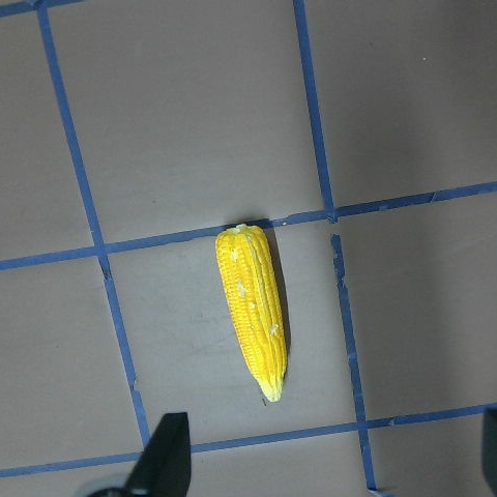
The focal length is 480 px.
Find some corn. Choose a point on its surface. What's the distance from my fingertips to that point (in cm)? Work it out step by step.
Where the fingertips would meet: at (332, 422), depth ≈ 16.0 cm
Corn: at (242, 247), depth ≈ 44.8 cm
Ahead = object depth − fingertip depth = 44.8 − 16.0 = 28.8 cm
Right of the fingertips ≈ -6.1 cm
Down from the fingertips ≈ -6.0 cm
Straight-line distance = √(ahead² + right² + down²) = √(28.8² + (-6.1)² + (-6.0)²) = 30.0 cm
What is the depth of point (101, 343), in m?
0.514
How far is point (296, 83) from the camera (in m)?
0.458
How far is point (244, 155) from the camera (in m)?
0.473
